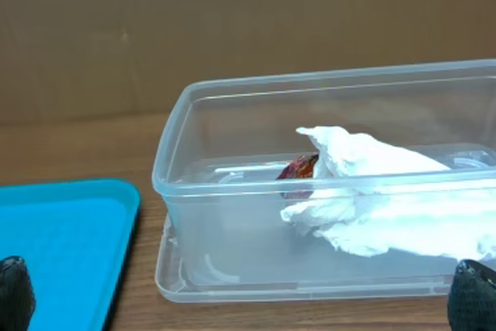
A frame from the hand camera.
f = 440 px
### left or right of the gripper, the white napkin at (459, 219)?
Right.

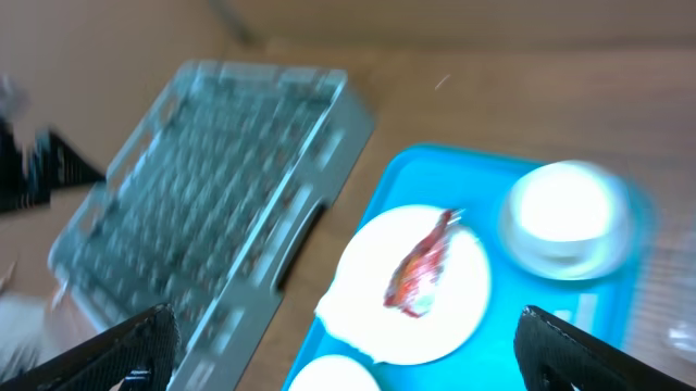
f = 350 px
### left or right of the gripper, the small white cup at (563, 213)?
Right.

